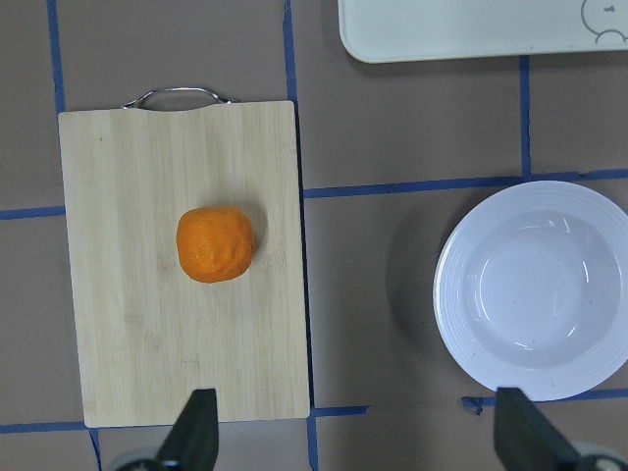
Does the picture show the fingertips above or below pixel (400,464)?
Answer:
Above.
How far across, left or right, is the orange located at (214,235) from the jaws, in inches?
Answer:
4.1 inches left.
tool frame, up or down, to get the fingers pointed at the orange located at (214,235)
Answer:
Up.
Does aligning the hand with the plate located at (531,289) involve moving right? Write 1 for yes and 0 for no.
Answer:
1
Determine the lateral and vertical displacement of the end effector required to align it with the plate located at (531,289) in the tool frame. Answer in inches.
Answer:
8.5 inches right, 1.3 inches down.
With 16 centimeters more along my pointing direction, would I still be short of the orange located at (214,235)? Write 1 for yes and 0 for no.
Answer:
1
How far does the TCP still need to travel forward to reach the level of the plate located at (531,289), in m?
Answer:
0.323 meters.
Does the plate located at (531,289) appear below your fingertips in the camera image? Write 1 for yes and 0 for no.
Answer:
0.
